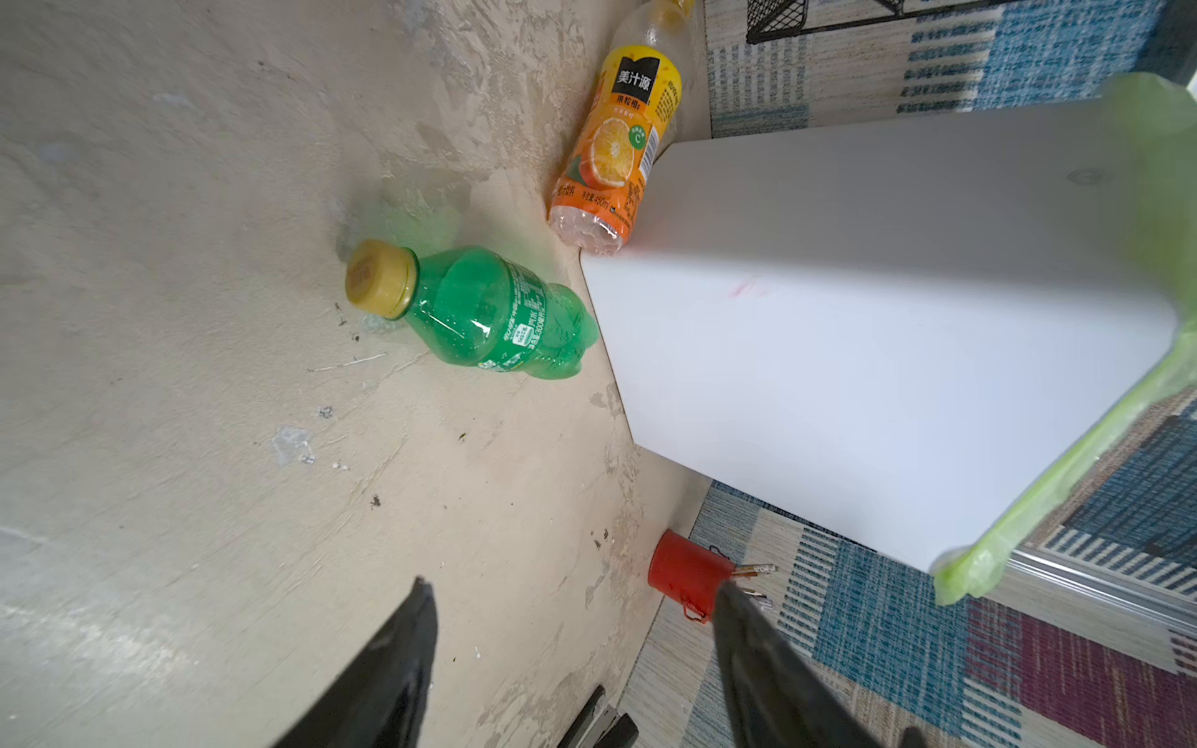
- Trimming the image upward from its lower edge, which of the orange juice bottle at x=629, y=128 or the green bottle at x=496, y=320 is the last to be trimmed off?
1) the orange juice bottle
2) the green bottle
- 1
- Compared with the orange juice bottle at x=629, y=128, does the green bottle at x=496, y=320 have more room between it and the photo's bottom edge?
1) yes
2) no
- 2
